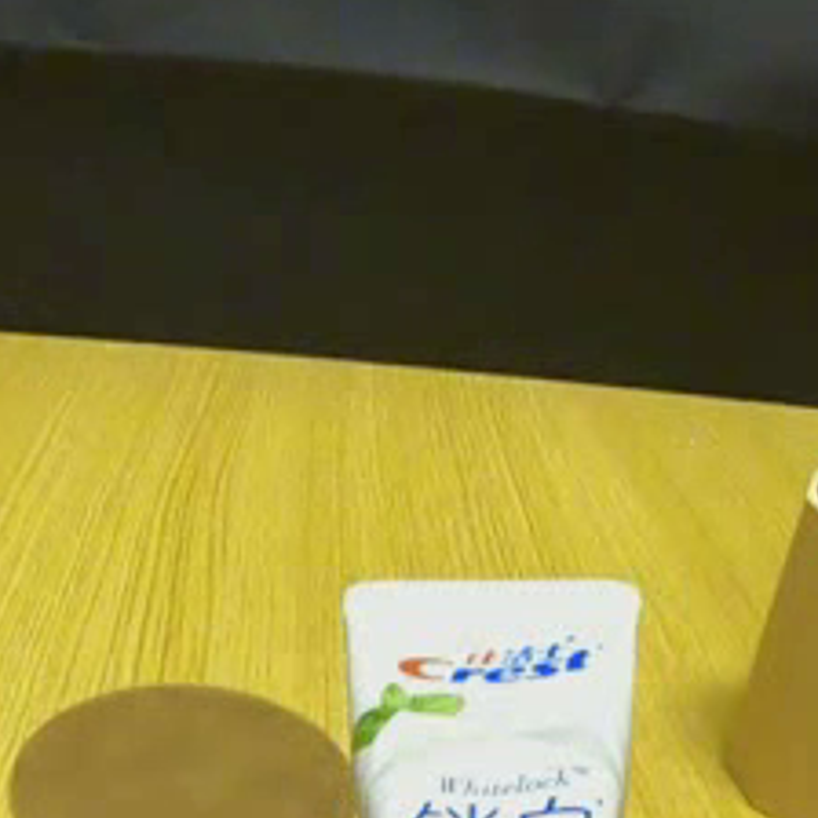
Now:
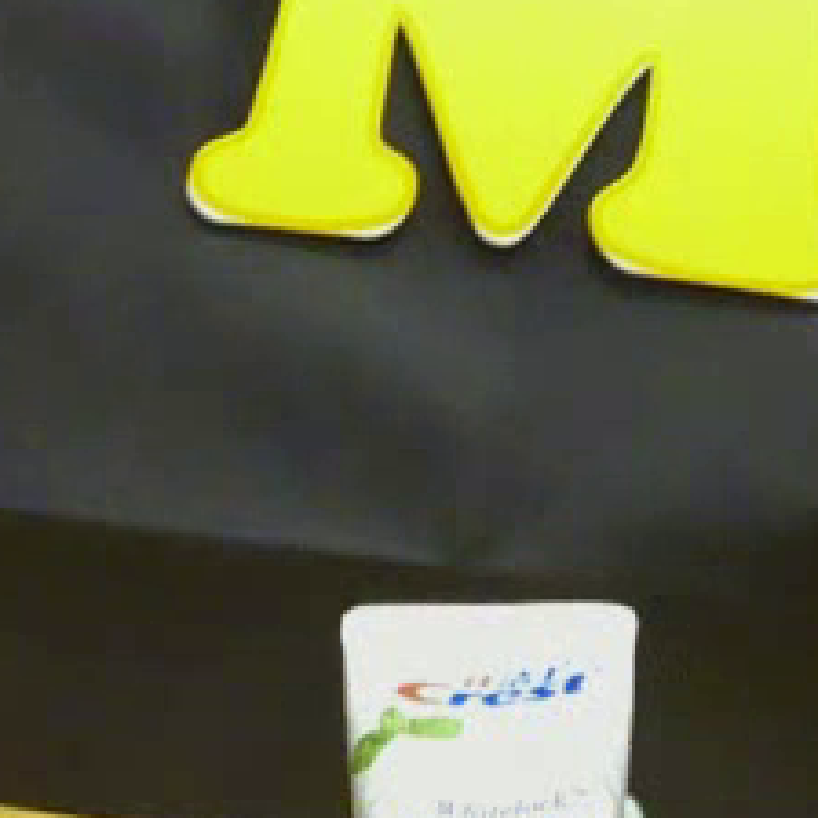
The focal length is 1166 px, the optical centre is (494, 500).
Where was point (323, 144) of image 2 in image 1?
out of view
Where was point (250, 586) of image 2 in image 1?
[420, 135]
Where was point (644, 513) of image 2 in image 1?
[777, 70]
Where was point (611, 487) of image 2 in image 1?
[749, 47]
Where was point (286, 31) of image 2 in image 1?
out of view
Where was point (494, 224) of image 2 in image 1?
out of view
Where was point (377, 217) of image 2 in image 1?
out of view
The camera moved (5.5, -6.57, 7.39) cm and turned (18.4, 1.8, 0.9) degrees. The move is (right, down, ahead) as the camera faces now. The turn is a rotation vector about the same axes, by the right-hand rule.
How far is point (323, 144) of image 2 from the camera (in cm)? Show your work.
Match in image 1: out of view, so can't triangulate
Depth ≈ 52.7 cm
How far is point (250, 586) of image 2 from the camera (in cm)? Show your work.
Match in image 1: (420, 135)
Lens distortion: too large to triangulate
Depth ≈ 53.3 cm
